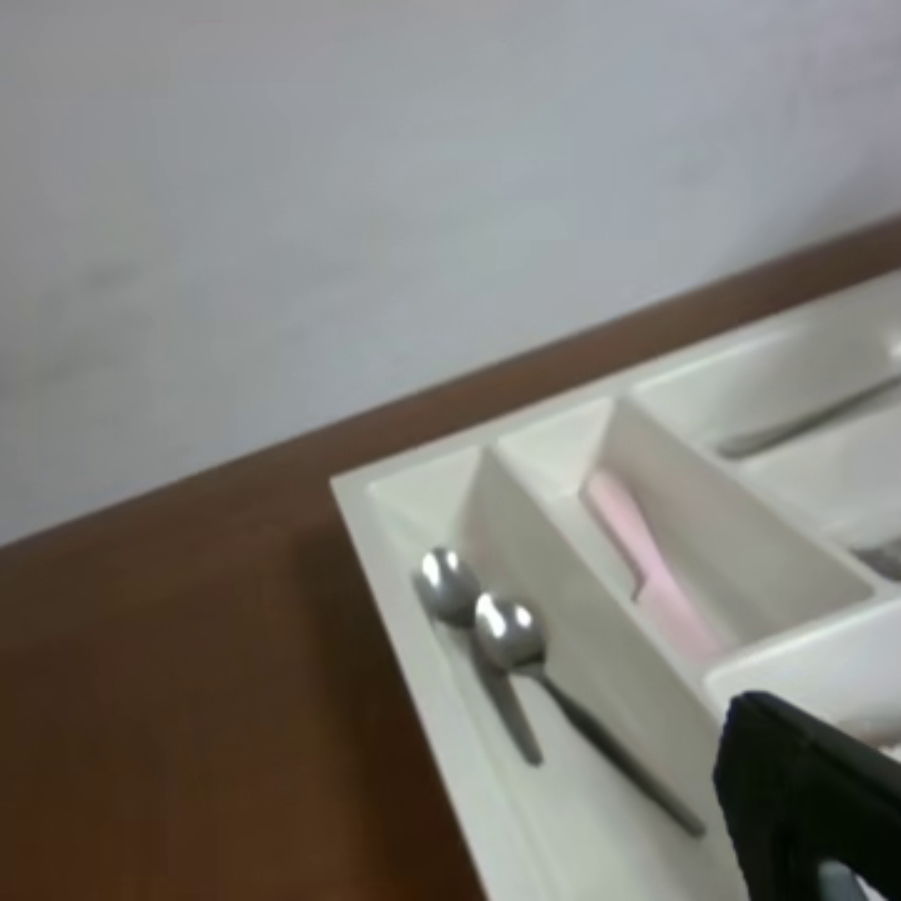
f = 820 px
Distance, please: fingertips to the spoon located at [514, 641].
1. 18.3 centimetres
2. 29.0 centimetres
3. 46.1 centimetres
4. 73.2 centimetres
2.
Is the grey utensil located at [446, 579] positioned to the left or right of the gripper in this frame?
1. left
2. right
2.
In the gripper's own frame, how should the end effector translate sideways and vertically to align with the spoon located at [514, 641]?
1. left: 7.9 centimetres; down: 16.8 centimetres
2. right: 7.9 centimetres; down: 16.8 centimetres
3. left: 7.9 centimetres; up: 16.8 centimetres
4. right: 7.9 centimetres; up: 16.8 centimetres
2.
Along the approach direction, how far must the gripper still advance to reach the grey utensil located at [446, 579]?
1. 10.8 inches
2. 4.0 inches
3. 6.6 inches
1.
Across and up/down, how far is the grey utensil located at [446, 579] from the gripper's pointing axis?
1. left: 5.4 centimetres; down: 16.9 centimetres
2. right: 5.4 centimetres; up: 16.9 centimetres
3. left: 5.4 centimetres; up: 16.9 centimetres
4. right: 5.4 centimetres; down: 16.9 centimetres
4.
